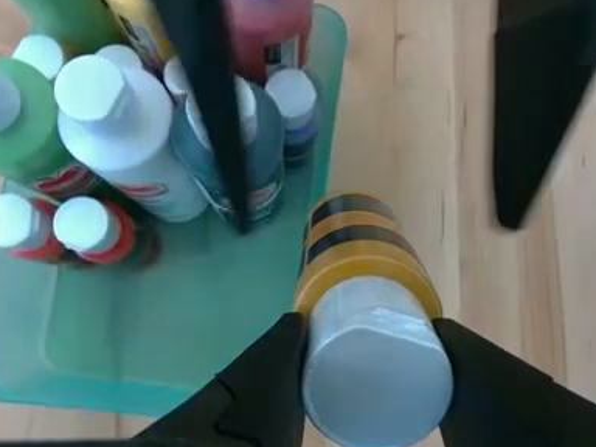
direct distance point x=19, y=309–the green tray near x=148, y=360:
9.3 centimetres
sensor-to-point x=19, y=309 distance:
34.3 centimetres
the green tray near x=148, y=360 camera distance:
33.9 centimetres
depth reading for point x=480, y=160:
36.9 centimetres
